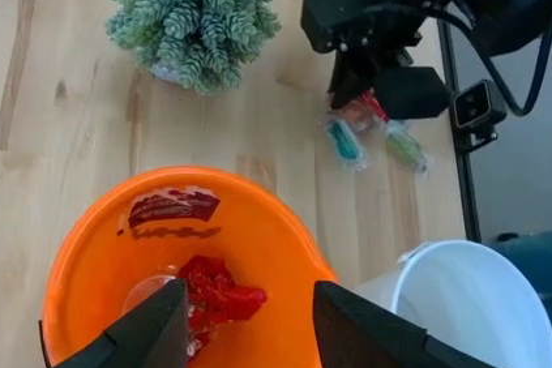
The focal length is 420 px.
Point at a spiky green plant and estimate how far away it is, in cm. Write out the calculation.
Position in the image: (193, 29)
Edge pixels: (112, 39), (266, 39)
Size in pixels = 266 - 112 = 154 px
Actual size ≈ 12.6 cm
Distance = focal length * actual size / size in pixels = 420 * 12.6 / 154 = 34.4 cm
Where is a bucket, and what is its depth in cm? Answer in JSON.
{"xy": [185, 212], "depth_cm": 29.3}
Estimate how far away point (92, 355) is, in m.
0.066
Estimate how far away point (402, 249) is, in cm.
44.5
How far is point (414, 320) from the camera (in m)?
0.417
